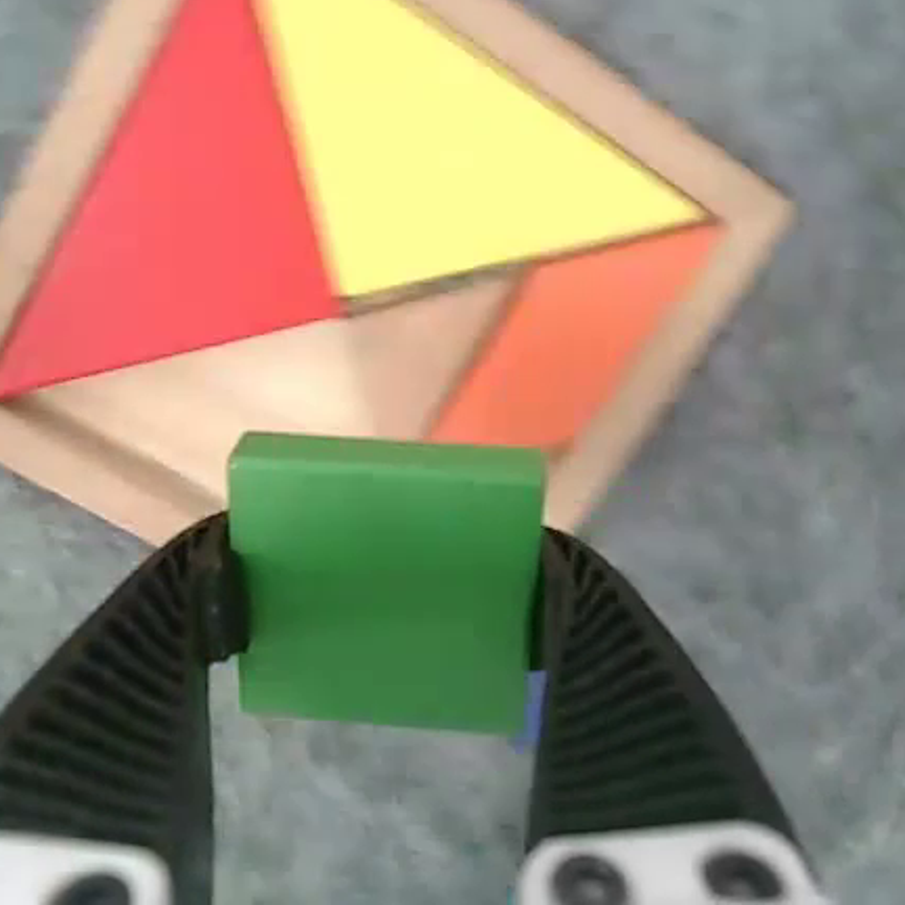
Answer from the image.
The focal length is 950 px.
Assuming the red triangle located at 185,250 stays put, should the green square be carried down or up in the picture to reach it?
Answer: Up.
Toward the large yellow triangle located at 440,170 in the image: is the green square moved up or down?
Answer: Up.
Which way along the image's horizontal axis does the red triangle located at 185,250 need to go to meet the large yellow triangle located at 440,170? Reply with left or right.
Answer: Right.
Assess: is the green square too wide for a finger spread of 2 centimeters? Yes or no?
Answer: Yes.
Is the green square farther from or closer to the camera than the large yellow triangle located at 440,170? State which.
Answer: Closer.
